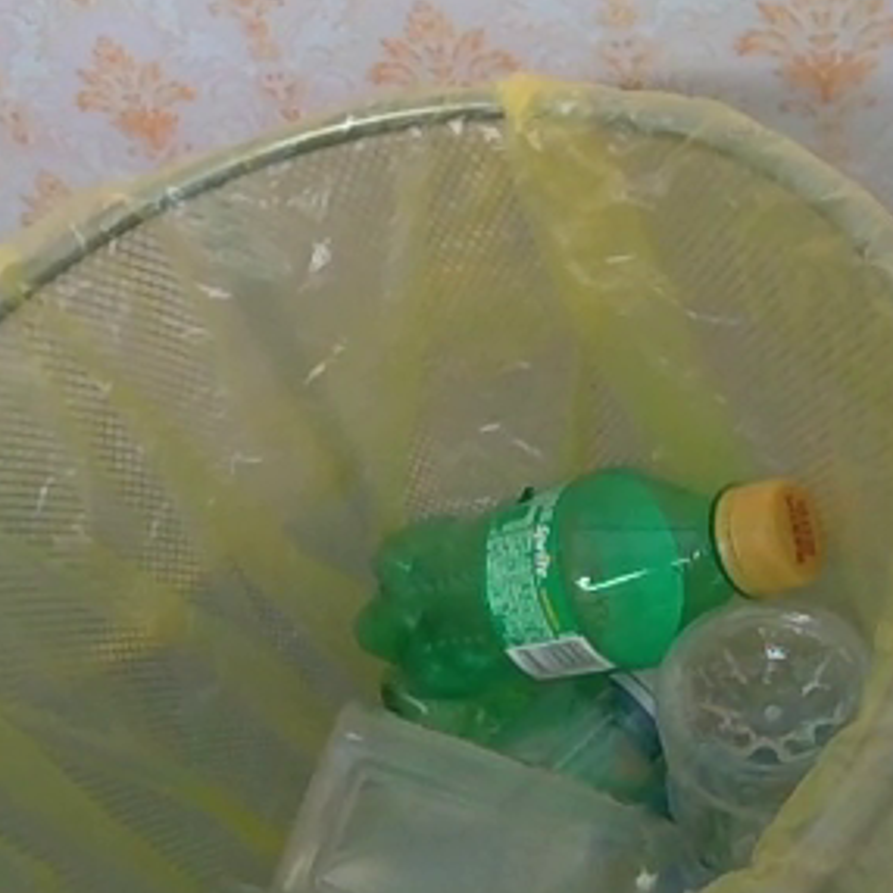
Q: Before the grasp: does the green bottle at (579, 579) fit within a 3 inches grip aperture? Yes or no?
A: Yes
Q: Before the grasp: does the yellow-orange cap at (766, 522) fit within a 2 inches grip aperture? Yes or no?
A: Yes
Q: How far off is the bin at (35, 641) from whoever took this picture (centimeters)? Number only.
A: 34.0
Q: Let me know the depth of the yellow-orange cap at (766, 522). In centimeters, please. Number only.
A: 32.6
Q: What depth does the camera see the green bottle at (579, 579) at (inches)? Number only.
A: 13.8
